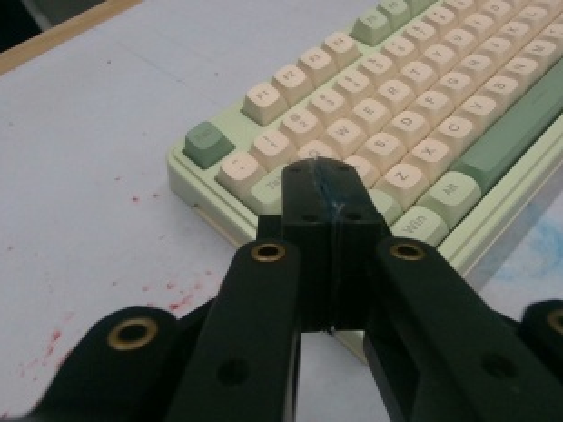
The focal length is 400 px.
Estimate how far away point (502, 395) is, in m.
0.048
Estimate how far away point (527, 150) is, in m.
0.177
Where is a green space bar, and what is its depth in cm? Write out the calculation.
Pixel: (493, 153)
Edges: (521, 96), (549, 124)
Size in the image = sqrt((549 - 521)^2 + (124 - 96)^2) = 40 px
True size ≈ 1.8 cm
Depth = focal length * true size / size in the image = 400 * 1.8 / 40 = 18.0 cm
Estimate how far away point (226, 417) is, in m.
0.046
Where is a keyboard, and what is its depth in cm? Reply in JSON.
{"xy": [451, 95], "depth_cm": 19.3}
